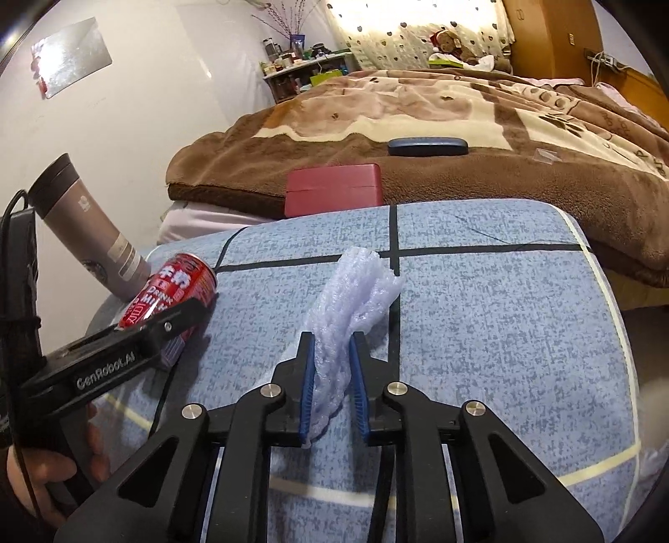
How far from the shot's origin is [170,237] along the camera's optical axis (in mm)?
447

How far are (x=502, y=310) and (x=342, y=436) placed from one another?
0.368 feet

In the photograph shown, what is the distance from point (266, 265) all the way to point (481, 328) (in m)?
0.166

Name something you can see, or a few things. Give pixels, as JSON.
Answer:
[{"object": "white foam fruit net", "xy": [346, 309]}]

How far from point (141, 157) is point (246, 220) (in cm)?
96.9

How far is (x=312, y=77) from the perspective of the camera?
159.7cm

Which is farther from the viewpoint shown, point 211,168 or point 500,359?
point 211,168

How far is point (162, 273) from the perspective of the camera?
0.554ft

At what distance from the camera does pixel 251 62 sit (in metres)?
1.405

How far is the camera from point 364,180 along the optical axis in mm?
257

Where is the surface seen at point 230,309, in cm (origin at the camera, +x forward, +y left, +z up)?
(19.0, 7.6, -2.5)

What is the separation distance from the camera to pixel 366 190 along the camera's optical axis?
251 millimetres

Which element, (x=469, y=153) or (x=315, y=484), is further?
(x=469, y=153)

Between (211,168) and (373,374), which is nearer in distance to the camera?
(373,374)

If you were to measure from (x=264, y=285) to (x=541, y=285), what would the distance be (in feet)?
0.654

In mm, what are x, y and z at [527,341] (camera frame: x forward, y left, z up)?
(107, -109, -35)

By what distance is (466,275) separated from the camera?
0.148m

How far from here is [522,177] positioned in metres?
0.267
